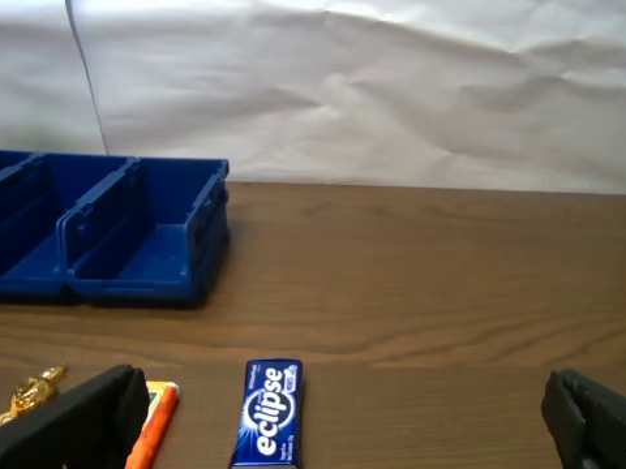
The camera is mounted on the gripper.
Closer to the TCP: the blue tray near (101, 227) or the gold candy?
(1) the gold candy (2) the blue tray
1
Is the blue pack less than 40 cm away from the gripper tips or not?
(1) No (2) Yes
2
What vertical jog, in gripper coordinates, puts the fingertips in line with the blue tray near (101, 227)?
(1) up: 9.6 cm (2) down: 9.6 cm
2
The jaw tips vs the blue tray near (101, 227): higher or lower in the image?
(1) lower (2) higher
1
